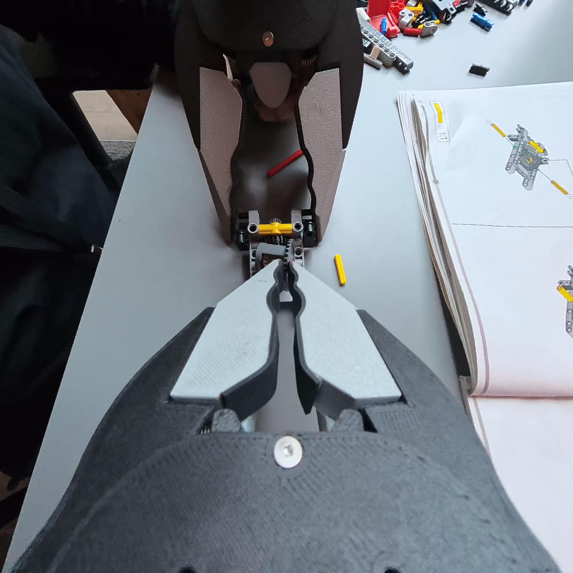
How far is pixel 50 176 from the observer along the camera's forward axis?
0.693 feet

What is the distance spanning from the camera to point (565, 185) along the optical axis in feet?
0.637

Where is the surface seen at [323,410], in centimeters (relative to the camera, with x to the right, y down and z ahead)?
(1.1, 3.7, 7.2)

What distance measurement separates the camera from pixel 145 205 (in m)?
0.207

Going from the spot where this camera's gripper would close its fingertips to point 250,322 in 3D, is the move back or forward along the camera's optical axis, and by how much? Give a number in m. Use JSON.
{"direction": "back", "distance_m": 0.063}

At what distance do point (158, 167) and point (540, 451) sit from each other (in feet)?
1.138

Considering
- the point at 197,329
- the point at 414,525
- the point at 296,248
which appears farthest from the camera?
the point at 296,248

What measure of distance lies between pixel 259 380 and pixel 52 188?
0.869ft

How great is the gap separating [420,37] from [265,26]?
9.16 inches

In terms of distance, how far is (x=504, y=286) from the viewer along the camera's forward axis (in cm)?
16.4

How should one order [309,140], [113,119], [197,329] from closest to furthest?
[197,329], [309,140], [113,119]

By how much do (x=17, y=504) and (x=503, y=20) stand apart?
83.4 cm

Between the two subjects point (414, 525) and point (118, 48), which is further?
point (118, 48)

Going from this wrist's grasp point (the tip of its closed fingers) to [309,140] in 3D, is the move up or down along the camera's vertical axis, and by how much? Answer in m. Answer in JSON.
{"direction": "up", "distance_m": 0.076}

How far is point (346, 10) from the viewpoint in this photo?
0.123m

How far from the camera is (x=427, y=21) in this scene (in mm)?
243

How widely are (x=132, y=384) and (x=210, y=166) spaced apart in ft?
0.450

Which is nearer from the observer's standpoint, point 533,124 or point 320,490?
point 320,490

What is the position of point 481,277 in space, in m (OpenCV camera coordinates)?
(0.134, -0.006, 0.165)

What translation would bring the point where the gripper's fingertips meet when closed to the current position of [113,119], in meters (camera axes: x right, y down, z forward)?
(-0.803, -0.762, 0.966)

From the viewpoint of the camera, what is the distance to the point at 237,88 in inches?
5.64

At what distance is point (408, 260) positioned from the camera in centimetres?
18.6

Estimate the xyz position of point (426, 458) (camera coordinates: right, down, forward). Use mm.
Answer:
(28, 35, 49)

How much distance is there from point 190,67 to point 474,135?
23.0 cm

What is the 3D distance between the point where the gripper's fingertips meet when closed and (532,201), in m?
0.206

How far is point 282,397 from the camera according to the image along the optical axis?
0.162 m

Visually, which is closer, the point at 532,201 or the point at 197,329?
the point at 197,329
